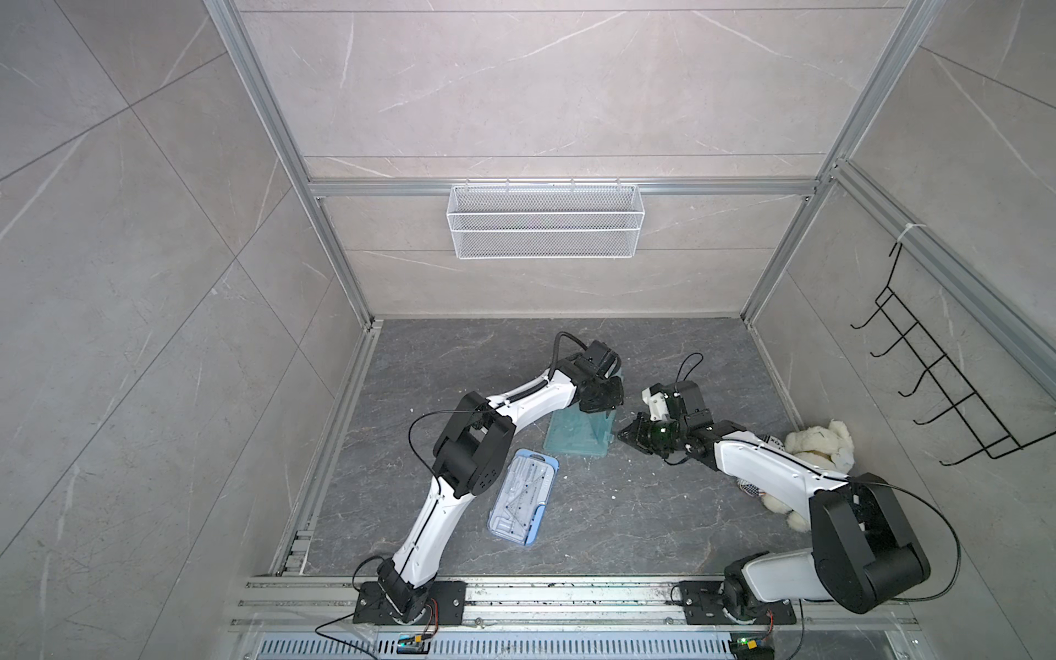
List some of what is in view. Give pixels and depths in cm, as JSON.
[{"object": "blue transparent geometry set case", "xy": [516, 512], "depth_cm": 84.3}, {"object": "white wire mesh basket", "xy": [571, 227], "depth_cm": 90.1}]
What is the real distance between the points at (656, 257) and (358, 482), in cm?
94.4
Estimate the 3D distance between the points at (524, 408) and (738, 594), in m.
0.469
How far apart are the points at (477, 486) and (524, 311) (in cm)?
76.3
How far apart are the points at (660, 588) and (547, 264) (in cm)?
81.5
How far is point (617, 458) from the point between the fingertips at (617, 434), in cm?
8.1
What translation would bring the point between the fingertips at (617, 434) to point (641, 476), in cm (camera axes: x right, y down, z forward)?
5.8, 9.9, 2.1
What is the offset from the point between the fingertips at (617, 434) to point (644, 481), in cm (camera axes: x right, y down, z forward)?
6.2, 10.8, 1.2
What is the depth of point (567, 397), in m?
0.709
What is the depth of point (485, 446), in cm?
56.6
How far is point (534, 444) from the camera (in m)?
0.962
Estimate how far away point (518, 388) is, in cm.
65.2
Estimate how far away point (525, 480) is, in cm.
88.6
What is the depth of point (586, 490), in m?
0.889
